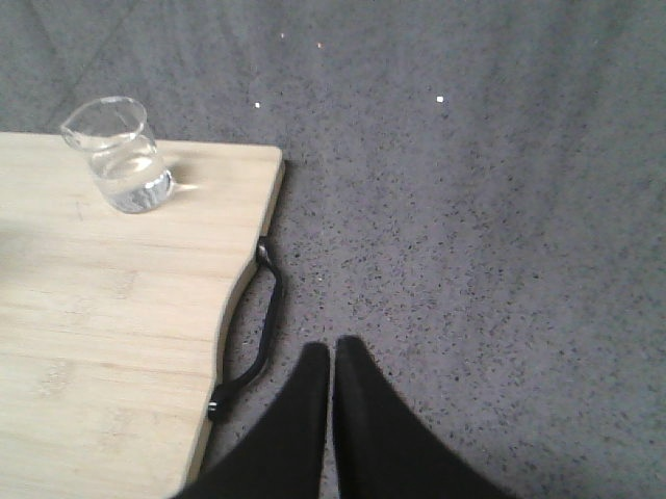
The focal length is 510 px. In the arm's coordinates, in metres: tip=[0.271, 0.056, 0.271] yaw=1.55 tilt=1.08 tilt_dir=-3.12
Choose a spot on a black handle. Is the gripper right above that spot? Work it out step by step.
Black handle: at (267, 331)
Where the gripper would land: below the picture
Gap right in the picture ≈ -0.049 m
Gap up in the picture ≈ 0.092 m
Picture right, in the arm's axes = (cos(yaw), sin(yaw)) = (cos(1.55), sin(1.55)) = (0.021, 1.000)
Picture up, in the arm's axes = (-sin(yaw), cos(yaw)) = (-1.000, 0.021)
Move = gap right · picture right + gap up · picture up = -0.049 · (0.021, 1.000) + 0.092 · (-1.000, 0.021) = (-0.093, -0.047) m
New position = tip + move = (0.271, 0.056) + (-0.093, -0.047) = (0.178, 0.009) m
Length of the move = √((-0.093)² + (-0.047)²) = 0.104 m
Lined up (within 0.02 m)? 0.104 ≥ 0.02, so no
